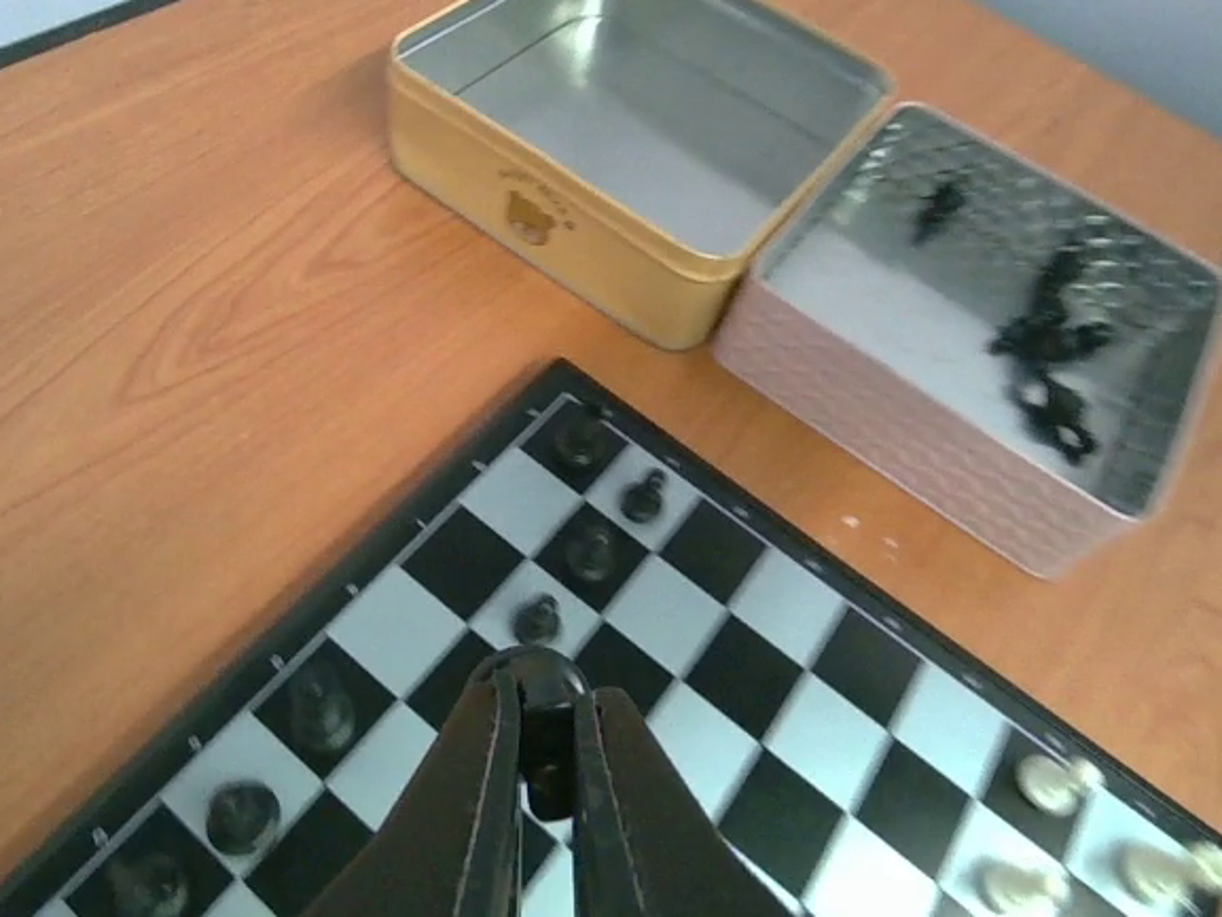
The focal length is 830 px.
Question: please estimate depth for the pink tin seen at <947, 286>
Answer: 40.7 cm from the camera.

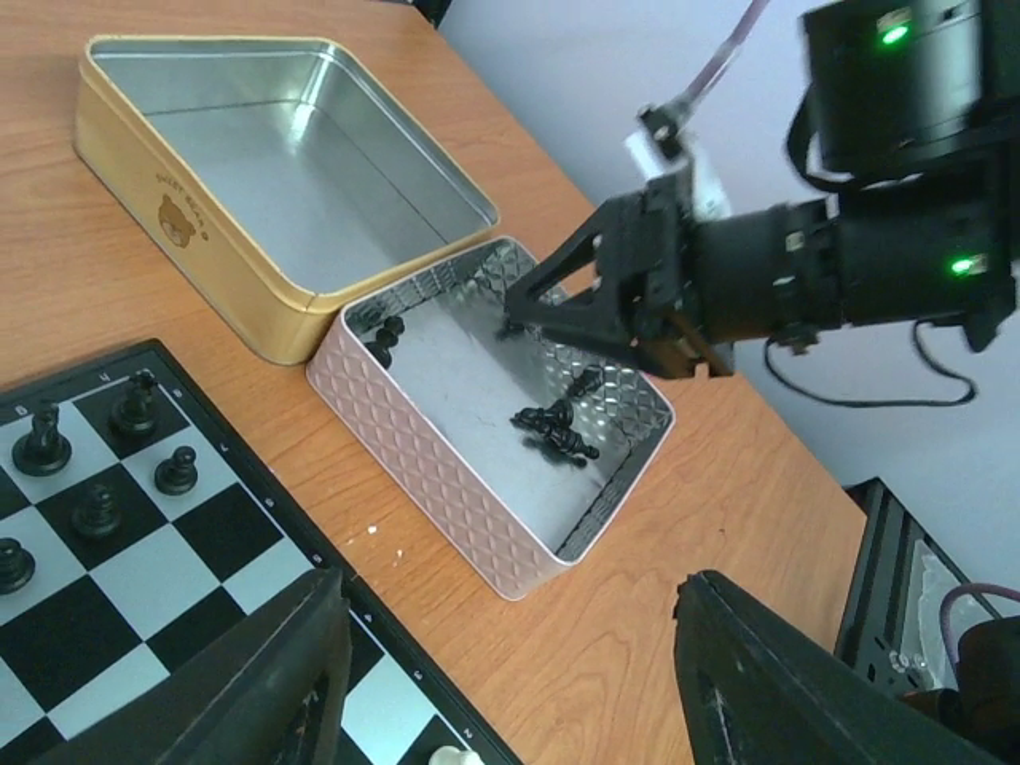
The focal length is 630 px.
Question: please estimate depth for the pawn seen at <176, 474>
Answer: 24.3 cm from the camera.

